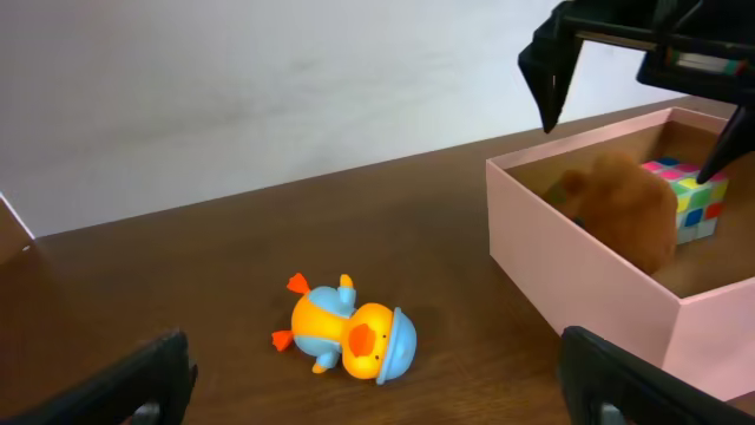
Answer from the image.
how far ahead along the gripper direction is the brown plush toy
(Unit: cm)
19.5 centimeters

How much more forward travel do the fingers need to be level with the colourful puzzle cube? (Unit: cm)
21.0 centimeters

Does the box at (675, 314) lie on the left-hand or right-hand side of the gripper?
right

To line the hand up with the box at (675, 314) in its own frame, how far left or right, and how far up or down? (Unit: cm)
right 14.0 centimeters; down 4.9 centimeters

